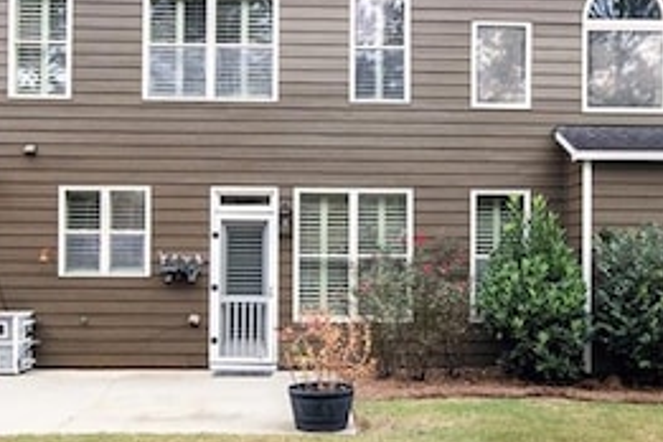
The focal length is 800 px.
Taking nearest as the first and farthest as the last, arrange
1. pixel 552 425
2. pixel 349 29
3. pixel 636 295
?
pixel 552 425
pixel 636 295
pixel 349 29

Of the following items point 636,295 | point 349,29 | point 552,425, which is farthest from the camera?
point 349,29

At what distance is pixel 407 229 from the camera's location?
1124 cm

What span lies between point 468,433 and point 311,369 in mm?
3233

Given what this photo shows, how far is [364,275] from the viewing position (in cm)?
1094

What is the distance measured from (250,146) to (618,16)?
562cm

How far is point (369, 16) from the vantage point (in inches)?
452

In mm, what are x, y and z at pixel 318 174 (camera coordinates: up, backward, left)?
(653, -11287, 176)

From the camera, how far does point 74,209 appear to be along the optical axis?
1124cm

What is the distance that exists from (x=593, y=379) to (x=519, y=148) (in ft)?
11.0

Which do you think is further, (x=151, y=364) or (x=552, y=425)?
(x=151, y=364)

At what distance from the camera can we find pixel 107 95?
11.3m

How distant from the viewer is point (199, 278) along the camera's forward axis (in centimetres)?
1118

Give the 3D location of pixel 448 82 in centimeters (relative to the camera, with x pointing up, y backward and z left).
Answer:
(196, -1143, -166)

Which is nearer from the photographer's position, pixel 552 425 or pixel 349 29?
pixel 552 425

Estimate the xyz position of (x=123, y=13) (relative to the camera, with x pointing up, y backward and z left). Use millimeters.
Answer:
(2880, -11314, 2901)

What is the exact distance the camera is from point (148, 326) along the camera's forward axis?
11.1 m

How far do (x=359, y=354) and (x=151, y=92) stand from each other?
15.2 ft

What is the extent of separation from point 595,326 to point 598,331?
0.07 m

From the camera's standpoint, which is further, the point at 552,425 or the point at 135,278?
the point at 135,278

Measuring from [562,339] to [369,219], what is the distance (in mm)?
3116

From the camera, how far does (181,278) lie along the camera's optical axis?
11.1 meters

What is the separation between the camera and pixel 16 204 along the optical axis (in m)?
11.1
